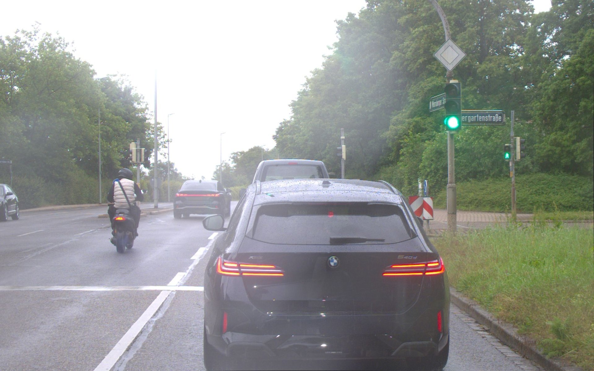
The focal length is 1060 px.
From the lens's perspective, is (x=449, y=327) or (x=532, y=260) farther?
(x=532, y=260)

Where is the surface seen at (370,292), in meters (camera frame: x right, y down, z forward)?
(0.51, 0.75, 7.21)

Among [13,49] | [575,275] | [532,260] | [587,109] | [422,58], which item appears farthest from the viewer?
[13,49]

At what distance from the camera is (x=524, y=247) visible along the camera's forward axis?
563 inches

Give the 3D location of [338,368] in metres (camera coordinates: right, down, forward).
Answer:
(0.29, 1.25, 7.13)

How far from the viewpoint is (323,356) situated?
715 cm

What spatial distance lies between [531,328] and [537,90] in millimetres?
46900

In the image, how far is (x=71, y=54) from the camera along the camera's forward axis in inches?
3107

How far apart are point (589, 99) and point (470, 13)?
11.2m

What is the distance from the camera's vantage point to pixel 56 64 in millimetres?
77192

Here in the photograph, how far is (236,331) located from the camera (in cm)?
721

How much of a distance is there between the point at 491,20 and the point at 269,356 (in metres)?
54.1

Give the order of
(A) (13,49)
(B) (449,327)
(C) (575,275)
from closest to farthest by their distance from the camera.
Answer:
(B) (449,327)
(C) (575,275)
(A) (13,49)

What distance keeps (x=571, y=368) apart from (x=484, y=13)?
5108 cm

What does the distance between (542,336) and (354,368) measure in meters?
2.61

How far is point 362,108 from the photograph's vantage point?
63.1 metres

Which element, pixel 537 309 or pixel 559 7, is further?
pixel 559 7

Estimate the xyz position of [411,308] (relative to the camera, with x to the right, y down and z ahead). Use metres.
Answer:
(0.79, 0.86, 7.24)

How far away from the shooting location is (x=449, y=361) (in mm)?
7187

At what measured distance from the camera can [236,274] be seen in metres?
7.20

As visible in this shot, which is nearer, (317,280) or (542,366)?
(317,280)

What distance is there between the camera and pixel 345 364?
7.14m

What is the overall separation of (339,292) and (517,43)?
2163 inches
